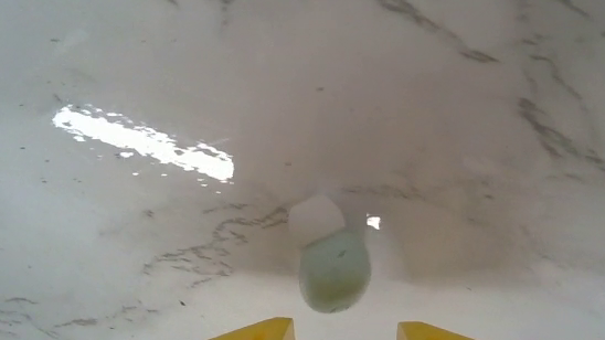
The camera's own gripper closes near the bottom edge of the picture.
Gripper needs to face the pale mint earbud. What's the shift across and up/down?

Left by 2 mm, then up by 10 mm

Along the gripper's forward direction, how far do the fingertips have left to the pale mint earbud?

11 mm

